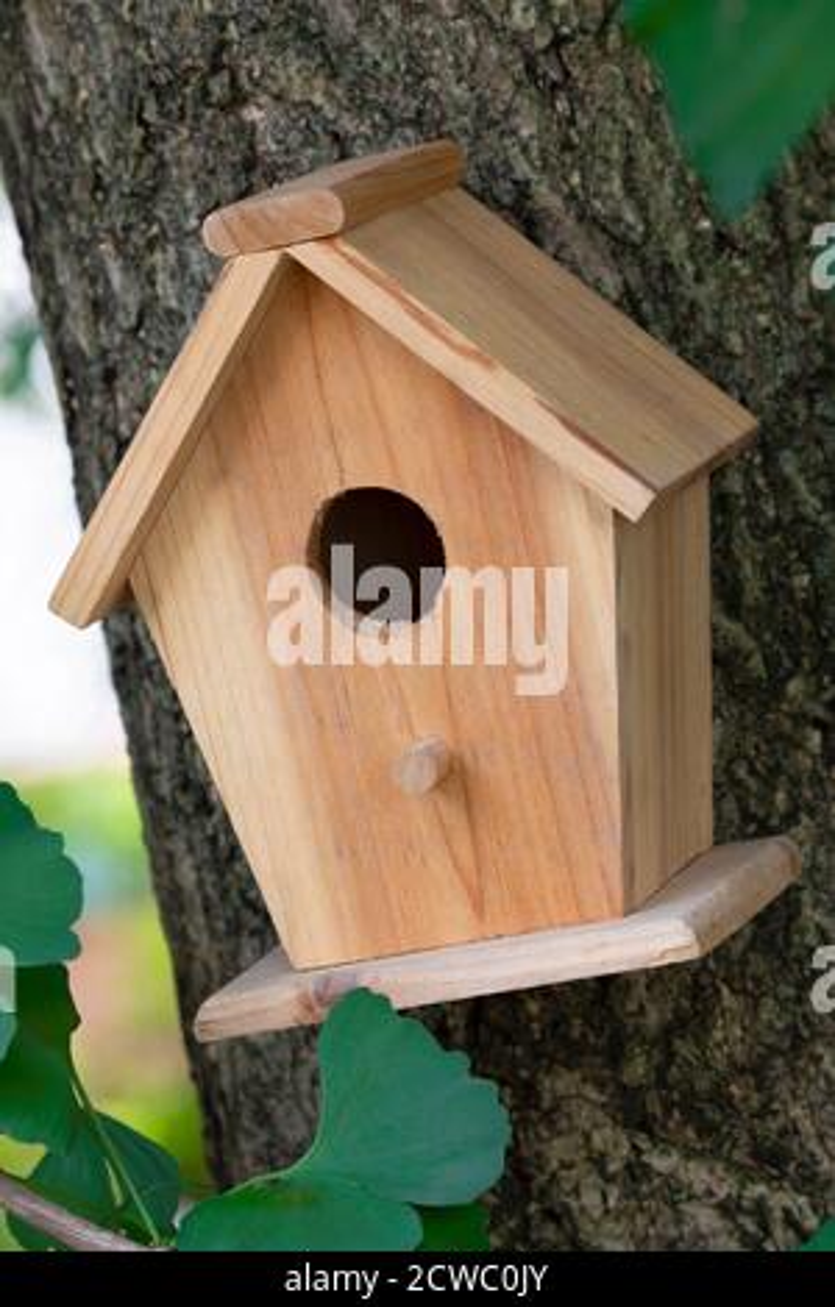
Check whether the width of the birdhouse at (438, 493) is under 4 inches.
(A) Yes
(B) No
(B) No
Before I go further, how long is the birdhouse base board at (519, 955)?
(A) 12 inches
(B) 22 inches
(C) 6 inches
(C) 6 inches
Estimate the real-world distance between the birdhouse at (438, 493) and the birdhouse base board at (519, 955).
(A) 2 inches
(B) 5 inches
(B) 5 inches
